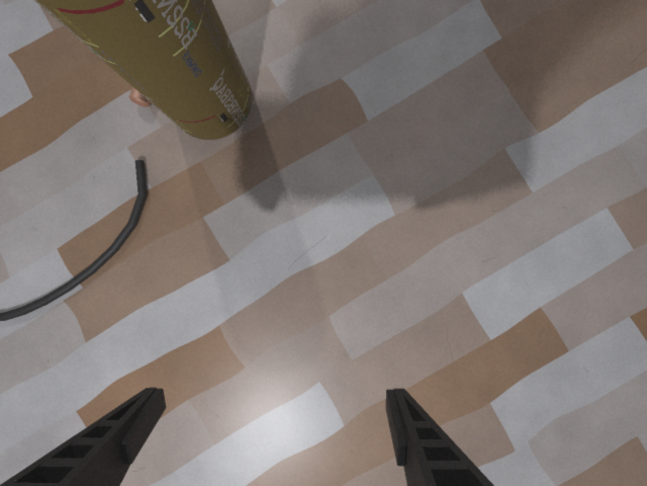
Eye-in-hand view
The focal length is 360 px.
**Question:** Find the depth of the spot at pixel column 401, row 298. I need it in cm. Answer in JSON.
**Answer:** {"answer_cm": 22.2}

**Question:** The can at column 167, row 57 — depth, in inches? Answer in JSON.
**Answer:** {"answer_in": 5.4}

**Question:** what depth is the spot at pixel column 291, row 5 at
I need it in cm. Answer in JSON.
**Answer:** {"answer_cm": 23.1}

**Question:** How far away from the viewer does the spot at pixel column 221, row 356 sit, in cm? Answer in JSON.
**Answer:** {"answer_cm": 22.2}

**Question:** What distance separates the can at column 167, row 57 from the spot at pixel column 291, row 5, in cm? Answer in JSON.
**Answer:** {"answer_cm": 13.1}

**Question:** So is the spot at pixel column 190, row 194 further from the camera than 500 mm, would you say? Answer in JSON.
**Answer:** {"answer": false}

